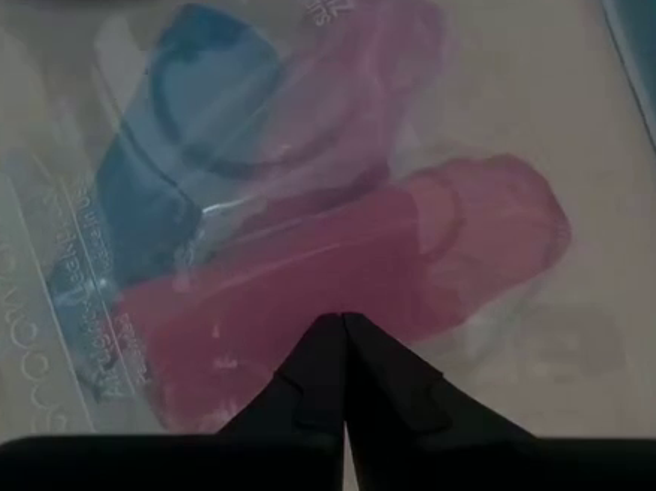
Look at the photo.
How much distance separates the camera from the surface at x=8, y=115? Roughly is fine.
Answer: 15 centimeters
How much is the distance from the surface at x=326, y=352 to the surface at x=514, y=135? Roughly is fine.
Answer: 10 centimeters
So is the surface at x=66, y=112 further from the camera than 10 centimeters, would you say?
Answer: Yes
